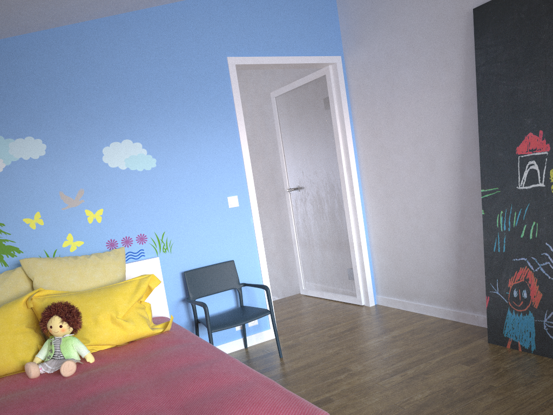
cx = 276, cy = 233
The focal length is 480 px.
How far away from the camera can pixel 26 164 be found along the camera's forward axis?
2866mm

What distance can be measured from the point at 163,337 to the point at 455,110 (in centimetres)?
230

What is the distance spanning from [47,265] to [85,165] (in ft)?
2.32

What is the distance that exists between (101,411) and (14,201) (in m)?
1.71

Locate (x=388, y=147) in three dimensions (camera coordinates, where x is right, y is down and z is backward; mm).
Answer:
(872, -669, -3722)

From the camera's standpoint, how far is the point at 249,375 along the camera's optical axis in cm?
188

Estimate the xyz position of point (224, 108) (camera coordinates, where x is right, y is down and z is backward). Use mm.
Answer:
(-379, -911, -3474)

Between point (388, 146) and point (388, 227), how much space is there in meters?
0.65

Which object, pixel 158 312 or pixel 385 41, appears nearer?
pixel 158 312

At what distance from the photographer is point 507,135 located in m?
2.72

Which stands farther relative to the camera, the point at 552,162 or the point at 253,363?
the point at 253,363

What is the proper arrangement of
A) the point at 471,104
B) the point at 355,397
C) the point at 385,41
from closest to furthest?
the point at 355,397
the point at 471,104
the point at 385,41

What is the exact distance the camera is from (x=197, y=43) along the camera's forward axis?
133 inches

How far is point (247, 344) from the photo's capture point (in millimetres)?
3579

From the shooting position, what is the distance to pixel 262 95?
5.28 metres

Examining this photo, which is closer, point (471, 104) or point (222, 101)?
point (471, 104)

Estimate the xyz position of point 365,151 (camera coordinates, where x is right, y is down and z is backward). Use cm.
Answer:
(74, -68, -396)

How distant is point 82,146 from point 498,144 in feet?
8.27

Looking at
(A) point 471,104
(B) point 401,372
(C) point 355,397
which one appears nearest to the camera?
(C) point 355,397

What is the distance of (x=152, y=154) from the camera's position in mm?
3229

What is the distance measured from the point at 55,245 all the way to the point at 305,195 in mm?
2374

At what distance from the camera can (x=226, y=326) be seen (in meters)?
3.05

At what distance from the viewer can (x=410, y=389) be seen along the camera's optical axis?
250cm
